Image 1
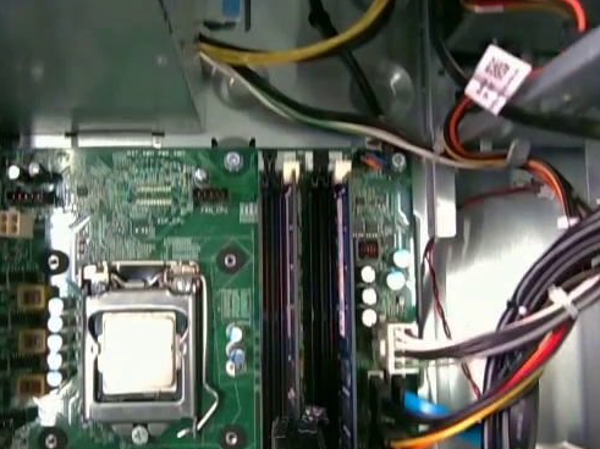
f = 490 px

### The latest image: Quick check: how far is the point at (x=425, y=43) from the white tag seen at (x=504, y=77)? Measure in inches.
~4 in

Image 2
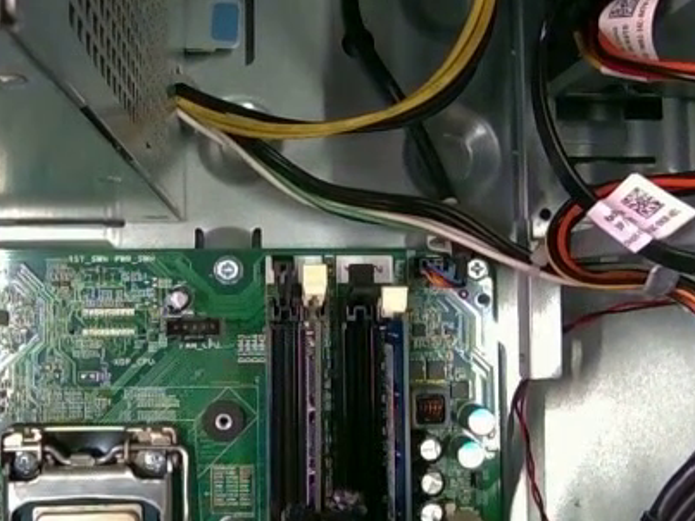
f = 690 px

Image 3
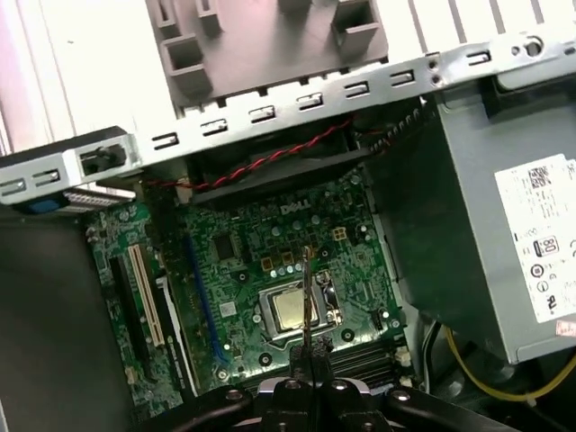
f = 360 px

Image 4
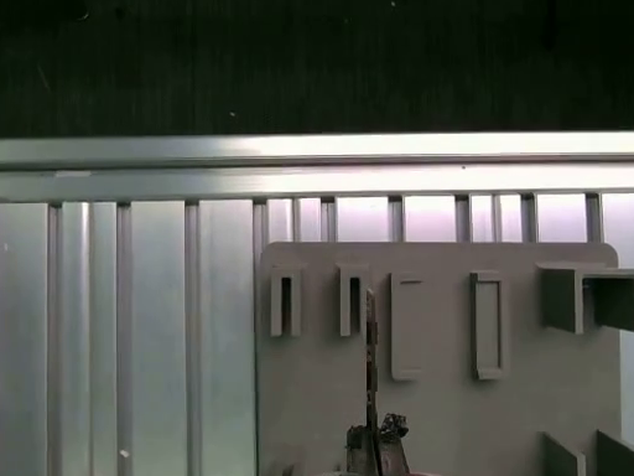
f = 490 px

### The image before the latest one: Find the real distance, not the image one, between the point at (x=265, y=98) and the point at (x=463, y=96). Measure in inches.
~4 in

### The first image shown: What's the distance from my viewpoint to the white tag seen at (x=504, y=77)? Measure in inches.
~6 in

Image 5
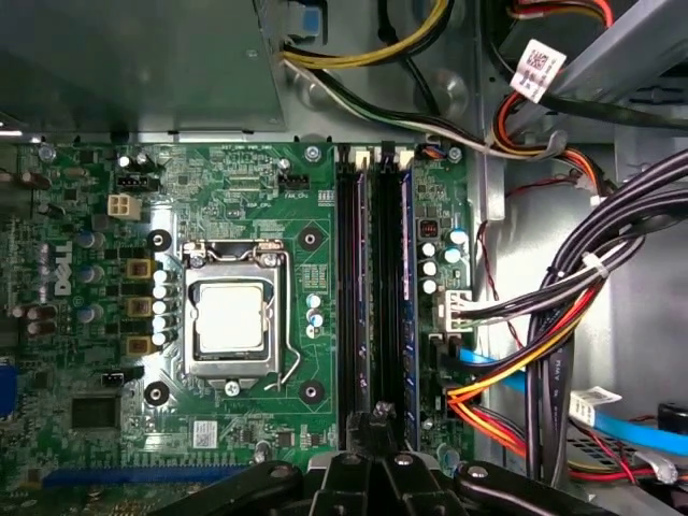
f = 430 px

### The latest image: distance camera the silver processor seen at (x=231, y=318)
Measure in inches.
~8 in

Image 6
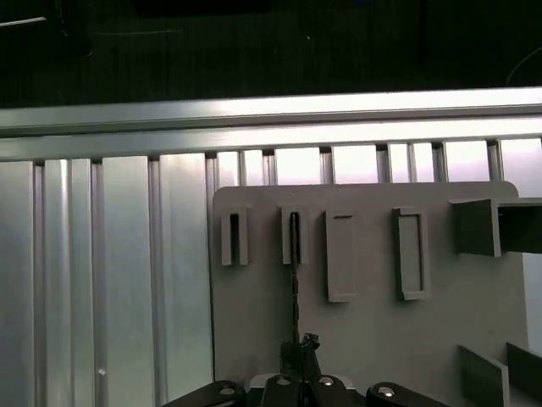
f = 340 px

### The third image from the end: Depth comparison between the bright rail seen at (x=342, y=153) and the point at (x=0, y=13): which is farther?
the point at (x=0, y=13)

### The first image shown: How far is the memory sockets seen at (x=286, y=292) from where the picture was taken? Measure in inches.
~8 in

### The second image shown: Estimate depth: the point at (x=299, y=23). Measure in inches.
~8 in

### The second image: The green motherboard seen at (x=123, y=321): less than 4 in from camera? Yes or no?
no

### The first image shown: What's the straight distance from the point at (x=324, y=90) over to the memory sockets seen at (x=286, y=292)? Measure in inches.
~4 in

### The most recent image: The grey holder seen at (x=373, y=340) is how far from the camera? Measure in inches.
~9 in

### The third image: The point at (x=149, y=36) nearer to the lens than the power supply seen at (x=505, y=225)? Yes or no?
no

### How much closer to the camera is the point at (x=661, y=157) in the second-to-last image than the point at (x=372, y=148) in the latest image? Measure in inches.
2 in

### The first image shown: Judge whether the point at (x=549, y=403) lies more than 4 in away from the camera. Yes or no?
yes

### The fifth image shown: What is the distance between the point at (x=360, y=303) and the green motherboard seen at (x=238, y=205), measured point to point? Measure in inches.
~3 in

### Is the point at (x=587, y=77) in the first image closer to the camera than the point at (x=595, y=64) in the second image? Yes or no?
yes

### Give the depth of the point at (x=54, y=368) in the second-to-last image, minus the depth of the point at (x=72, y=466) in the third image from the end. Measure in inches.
-3 in

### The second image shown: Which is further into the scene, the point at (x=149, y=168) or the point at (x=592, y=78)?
the point at (x=592, y=78)

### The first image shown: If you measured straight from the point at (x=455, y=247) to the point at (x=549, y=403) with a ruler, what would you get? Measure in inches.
~4 in

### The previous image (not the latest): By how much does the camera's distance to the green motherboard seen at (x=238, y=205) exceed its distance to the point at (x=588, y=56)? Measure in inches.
~3 in

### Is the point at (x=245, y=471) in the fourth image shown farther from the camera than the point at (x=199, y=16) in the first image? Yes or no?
yes

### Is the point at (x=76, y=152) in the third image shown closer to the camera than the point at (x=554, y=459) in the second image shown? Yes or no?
yes

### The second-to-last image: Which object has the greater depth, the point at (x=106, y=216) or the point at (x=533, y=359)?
the point at (x=106, y=216)

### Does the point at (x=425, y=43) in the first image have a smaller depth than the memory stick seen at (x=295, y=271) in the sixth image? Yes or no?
no

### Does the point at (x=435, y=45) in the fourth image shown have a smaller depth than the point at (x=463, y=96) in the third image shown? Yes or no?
no

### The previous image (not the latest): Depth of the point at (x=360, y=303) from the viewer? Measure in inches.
~8 in

